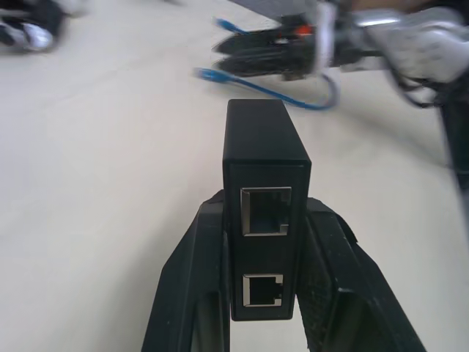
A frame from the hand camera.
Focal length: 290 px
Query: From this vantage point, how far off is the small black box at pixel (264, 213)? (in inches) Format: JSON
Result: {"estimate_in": 2.8}
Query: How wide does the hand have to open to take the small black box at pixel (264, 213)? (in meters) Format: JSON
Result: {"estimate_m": 0.020}
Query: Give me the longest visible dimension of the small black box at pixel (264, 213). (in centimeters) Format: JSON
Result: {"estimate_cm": 7.3}
